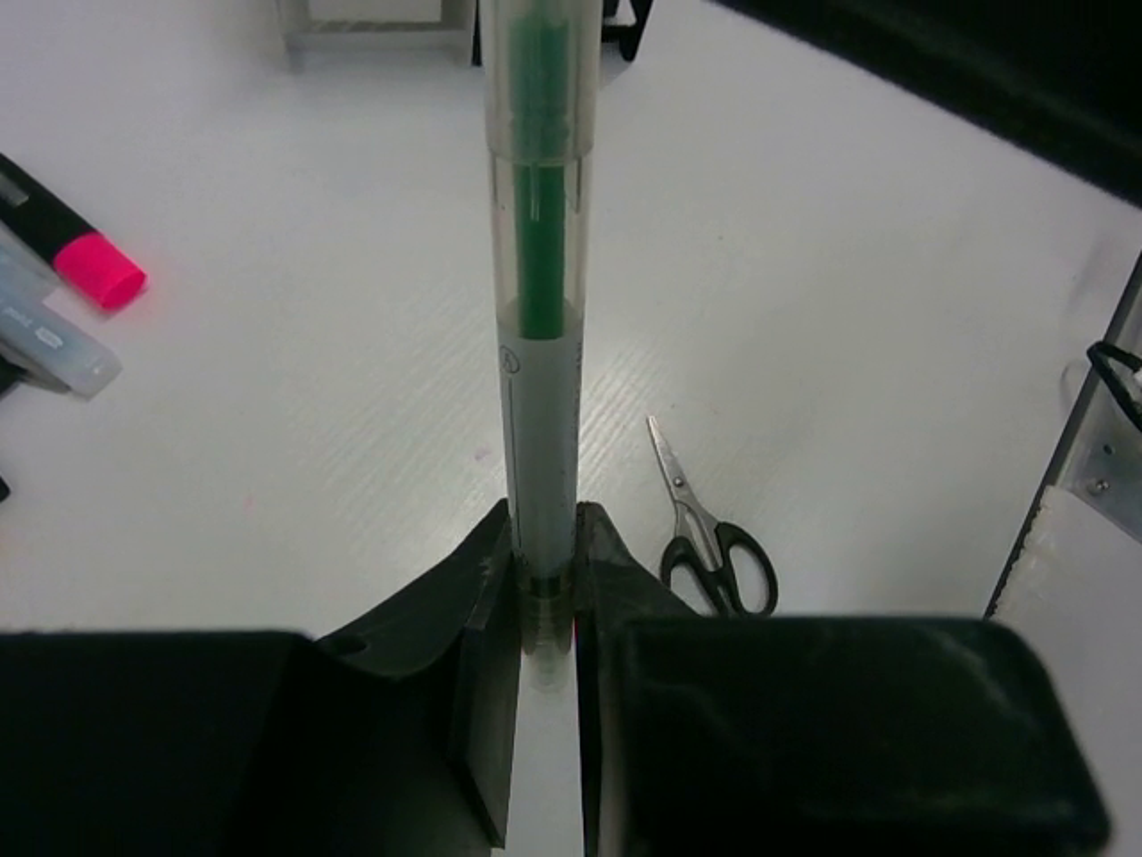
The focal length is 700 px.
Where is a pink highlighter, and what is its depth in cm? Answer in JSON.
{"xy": [90, 263], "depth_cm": 32.8}
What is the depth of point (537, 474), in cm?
10.0
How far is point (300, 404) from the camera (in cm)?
33.9
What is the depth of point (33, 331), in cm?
31.3
